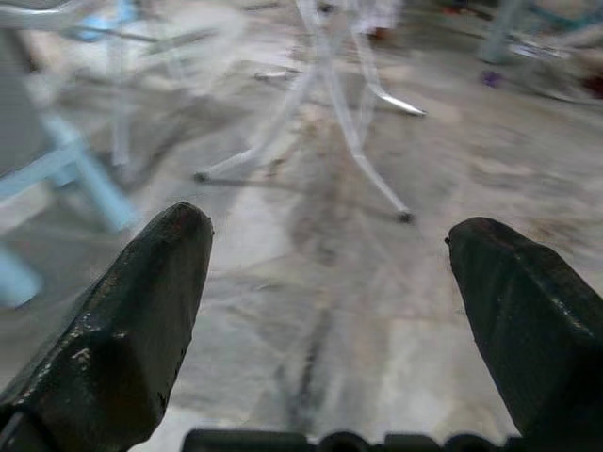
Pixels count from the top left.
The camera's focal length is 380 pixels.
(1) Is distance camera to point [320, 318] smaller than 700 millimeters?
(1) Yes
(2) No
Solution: (2) No
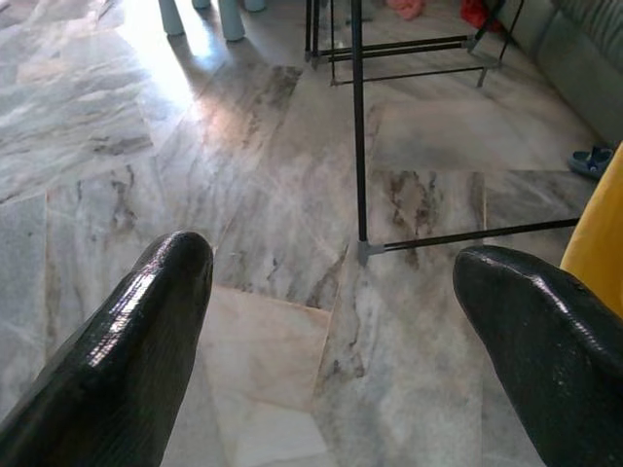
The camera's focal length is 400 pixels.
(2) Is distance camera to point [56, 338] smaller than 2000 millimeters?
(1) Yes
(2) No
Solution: (1) Yes
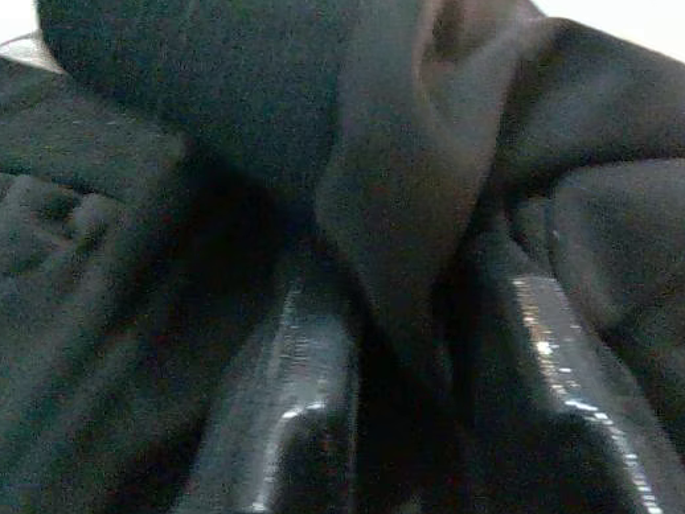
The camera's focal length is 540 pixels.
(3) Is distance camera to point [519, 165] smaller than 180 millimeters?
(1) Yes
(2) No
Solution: (1) Yes
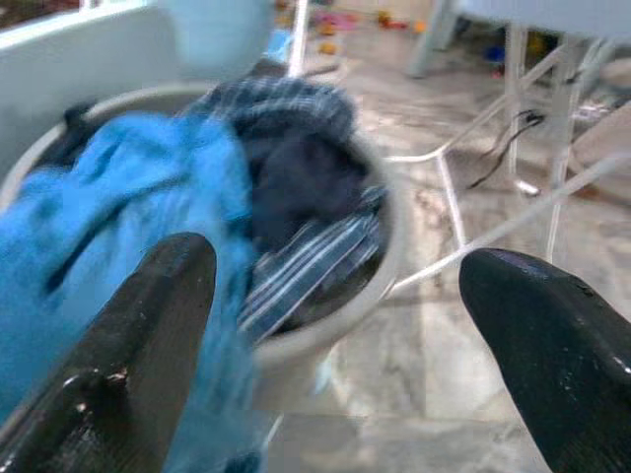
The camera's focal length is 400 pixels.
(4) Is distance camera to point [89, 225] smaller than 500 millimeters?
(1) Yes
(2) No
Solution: (1) Yes
